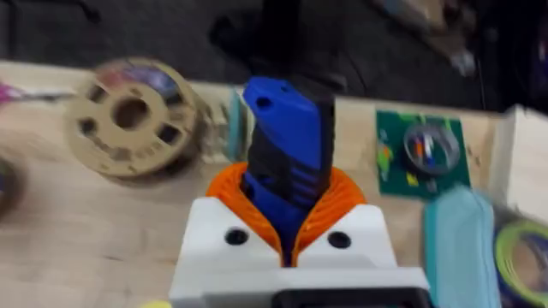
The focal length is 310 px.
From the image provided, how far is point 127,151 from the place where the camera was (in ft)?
1.534

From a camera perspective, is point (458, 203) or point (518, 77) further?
point (518, 77)

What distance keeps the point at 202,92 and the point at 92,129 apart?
0.621ft

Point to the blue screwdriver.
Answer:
(287, 162)

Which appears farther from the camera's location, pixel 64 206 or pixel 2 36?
pixel 2 36

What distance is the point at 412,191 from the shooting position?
1.789 ft

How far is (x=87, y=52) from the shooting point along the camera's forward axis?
1452 millimetres

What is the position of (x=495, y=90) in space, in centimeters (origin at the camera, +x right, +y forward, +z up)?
(104.1, 149.6, 28.3)

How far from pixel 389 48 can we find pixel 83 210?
1.529 m

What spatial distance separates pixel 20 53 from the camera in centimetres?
142.7

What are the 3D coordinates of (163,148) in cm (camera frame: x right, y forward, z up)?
(-17.3, 47.2, 0.1)

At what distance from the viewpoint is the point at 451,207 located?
476 millimetres

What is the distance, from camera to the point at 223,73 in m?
1.470

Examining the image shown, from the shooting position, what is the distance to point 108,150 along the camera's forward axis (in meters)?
0.465

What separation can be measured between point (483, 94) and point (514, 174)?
1177 millimetres

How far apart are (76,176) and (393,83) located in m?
1.394

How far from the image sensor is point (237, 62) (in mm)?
1486

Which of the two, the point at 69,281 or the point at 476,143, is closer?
the point at 69,281
